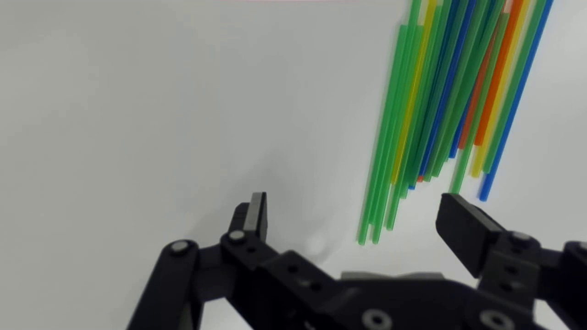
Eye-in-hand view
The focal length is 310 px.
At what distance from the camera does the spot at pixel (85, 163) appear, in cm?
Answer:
About 31.2 centimeters.
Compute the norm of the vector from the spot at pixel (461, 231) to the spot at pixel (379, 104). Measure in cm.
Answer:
About 21.7 centimeters.
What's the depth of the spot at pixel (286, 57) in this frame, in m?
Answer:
About 0.303 meters.
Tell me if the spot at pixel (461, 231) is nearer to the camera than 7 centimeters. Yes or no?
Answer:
No.
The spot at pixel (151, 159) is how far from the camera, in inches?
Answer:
About 12.6 inches.
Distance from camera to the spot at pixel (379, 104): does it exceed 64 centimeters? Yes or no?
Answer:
No.
